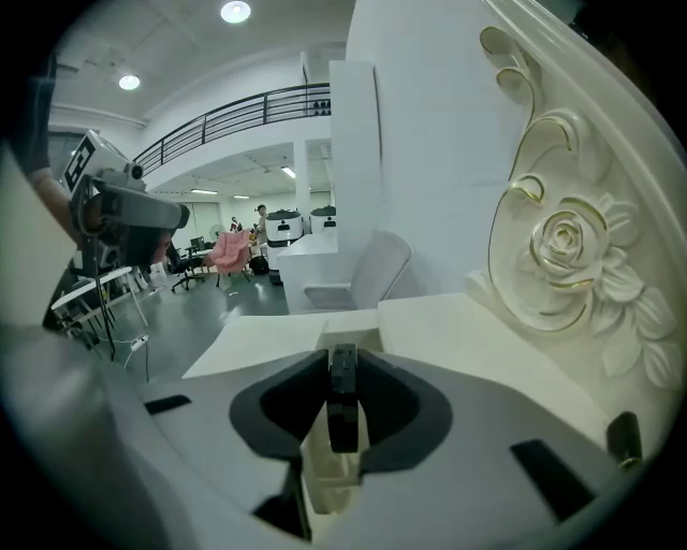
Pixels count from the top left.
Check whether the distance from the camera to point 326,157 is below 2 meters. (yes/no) no
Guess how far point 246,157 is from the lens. 2.6 meters
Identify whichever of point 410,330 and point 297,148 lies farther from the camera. point 297,148
